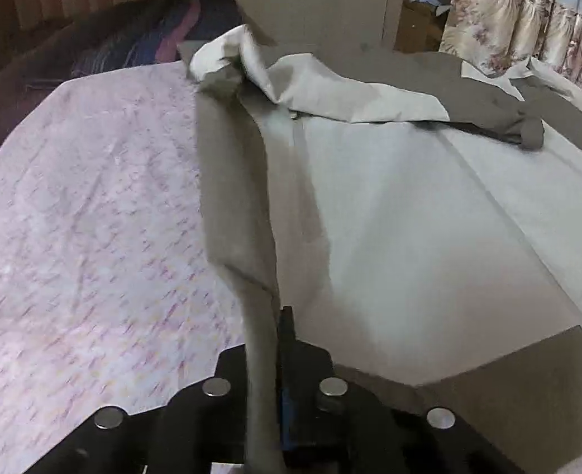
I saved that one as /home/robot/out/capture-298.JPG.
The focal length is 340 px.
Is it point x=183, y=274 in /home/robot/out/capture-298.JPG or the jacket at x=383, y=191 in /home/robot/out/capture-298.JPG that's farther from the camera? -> the jacket at x=383, y=191 in /home/robot/out/capture-298.JPG
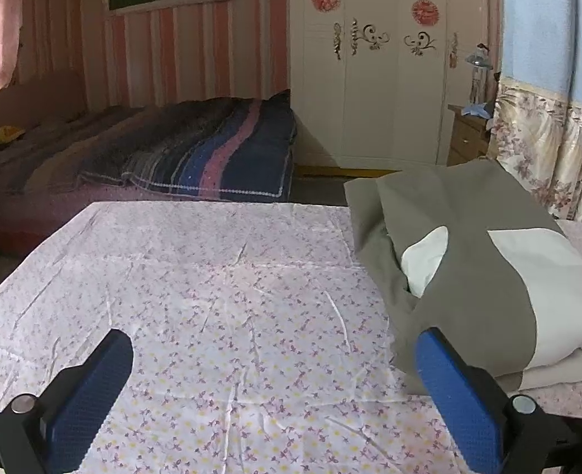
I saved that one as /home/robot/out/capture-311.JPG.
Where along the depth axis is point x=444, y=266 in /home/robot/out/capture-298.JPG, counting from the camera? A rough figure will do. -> 22 centimeters
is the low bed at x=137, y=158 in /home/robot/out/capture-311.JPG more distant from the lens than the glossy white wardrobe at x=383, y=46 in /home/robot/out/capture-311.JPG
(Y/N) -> N
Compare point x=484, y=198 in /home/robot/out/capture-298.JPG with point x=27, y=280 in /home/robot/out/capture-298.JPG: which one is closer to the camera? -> point x=27, y=280 in /home/robot/out/capture-298.JPG
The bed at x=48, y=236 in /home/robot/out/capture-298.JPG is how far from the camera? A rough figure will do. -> 23 centimeters
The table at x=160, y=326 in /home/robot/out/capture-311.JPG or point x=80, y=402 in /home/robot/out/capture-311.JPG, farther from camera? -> the table at x=160, y=326 in /home/robot/out/capture-311.JPG
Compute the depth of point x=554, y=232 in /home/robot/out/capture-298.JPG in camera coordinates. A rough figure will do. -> 24 centimeters
